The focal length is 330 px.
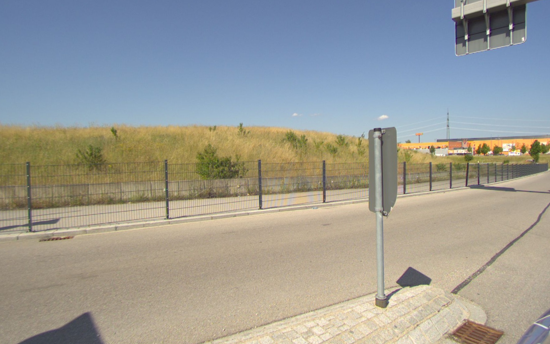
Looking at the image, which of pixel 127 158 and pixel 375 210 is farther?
pixel 127 158

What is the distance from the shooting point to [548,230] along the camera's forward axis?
23.0ft

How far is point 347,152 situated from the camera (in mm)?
30660

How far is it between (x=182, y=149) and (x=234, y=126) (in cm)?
1159

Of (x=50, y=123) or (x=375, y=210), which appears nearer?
(x=375, y=210)

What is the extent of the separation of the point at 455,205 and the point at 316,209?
508 cm

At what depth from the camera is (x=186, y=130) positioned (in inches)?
1020

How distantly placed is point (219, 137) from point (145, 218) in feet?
49.8

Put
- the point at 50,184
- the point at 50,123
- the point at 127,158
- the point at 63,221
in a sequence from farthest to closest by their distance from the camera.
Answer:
the point at 50,123 → the point at 127,158 → the point at 50,184 → the point at 63,221

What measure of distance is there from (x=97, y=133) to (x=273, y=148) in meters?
11.5

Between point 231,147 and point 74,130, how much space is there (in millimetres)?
10576

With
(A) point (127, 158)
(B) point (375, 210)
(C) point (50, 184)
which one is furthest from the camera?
(A) point (127, 158)

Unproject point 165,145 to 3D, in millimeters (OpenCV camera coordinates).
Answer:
(-6532, -1527, 19648)

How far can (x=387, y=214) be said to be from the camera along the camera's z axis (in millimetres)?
8903

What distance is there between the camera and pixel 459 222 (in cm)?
789

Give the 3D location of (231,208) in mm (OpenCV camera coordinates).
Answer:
(-1255, 1022, 9642)

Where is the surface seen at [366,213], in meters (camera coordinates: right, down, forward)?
(2.48, 1.09, 8.89)

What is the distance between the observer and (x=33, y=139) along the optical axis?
1905 centimetres

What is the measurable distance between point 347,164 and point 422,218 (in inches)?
767

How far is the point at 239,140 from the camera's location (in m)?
24.3

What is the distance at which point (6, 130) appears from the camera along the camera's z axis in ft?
63.8

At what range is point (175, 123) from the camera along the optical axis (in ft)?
85.3

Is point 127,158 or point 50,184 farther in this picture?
point 127,158
